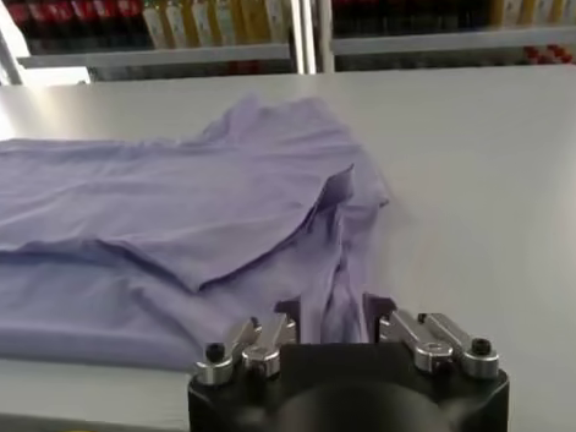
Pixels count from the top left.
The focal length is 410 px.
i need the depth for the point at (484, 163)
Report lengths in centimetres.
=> 39.4 cm.
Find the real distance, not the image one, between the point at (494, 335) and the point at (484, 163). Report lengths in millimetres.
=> 215 mm.
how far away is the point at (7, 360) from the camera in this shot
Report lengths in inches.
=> 10.8 in.
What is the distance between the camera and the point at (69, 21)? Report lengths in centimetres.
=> 125.7 cm.
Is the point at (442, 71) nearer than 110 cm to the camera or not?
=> Yes.
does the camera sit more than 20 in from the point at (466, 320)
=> No.
